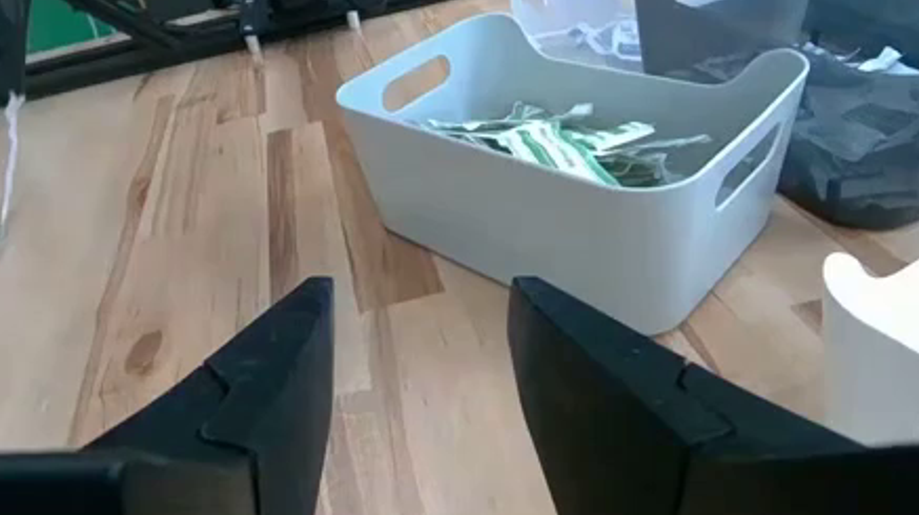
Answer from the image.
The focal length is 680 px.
Measured at the fingertips, my distance to the dark bin at 907,146 is 0.313 m.
The forward offset of the white bin at 636,249 from the gripper's fingertips along the gripper's axis is 0.141 m.
Centering the tool tip on the white bin at 636,249 calls for a sideways translation of 0.093 m to the right.
